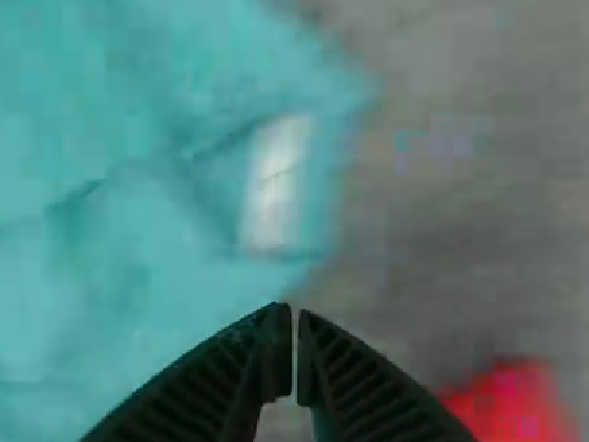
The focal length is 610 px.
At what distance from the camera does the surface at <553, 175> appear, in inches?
9.6 inches
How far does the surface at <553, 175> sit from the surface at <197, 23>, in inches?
6.0 inches
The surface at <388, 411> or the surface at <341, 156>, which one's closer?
the surface at <388, 411>
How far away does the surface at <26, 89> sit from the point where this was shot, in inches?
7.7 inches
